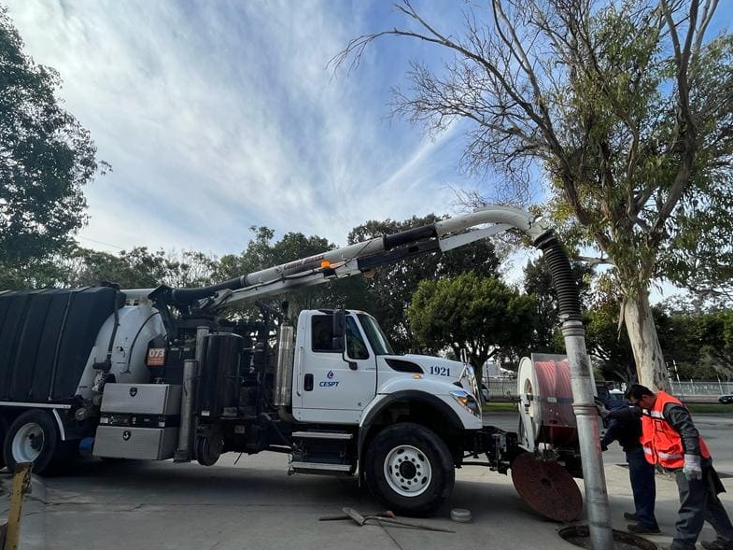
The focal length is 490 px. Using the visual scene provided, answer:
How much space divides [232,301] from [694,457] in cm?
677

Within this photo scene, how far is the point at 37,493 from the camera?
616cm

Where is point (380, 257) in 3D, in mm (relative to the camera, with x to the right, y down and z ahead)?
(201, -276, 7862)

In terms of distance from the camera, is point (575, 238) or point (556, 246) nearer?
point (556, 246)

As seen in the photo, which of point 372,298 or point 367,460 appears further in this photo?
point 372,298

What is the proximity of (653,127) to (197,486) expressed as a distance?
34.9ft

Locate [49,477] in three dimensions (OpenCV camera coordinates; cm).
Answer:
(-517, 331, 749)

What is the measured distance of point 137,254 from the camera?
29.9 metres

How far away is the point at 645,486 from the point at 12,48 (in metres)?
12.0

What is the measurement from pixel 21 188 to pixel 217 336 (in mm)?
5107

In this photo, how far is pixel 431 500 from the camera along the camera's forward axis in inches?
232

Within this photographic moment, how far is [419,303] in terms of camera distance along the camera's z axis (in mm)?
27151

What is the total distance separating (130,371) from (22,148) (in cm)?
468

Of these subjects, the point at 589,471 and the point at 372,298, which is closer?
the point at 589,471

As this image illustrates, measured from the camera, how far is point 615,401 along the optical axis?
7.42 metres

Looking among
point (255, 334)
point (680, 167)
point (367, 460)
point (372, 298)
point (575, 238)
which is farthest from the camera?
point (372, 298)

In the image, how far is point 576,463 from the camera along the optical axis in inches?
269

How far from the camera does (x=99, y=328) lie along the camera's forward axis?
7.73 metres

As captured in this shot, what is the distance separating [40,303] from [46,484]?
9.68 ft

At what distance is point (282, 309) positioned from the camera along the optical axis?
781 cm

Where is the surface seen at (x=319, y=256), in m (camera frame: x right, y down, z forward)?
(-0.82, -0.31, 8.26)

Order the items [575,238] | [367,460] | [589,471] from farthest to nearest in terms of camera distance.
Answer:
[575,238] > [367,460] > [589,471]

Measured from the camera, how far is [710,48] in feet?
33.1
